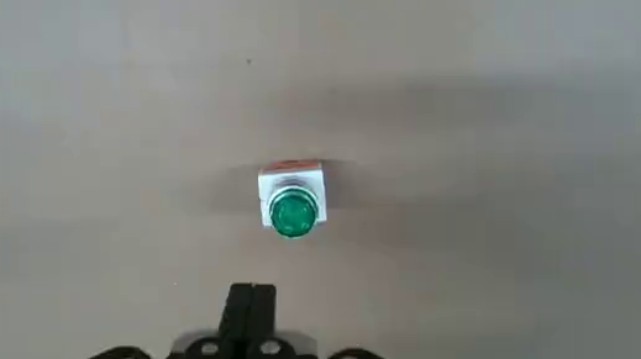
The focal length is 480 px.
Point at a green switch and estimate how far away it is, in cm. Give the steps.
Position in the image: (293, 204)
Edges: (293, 189), (293, 237)
Size in the image = 237 - 189 = 48 px
Actual size ≈ 2.4 cm
Depth = focal length × actual size / size in the image = 480 × 2.4 / 48 = 24.0 cm
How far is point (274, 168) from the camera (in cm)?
28.4
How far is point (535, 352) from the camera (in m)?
0.33
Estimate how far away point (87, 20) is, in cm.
29.0
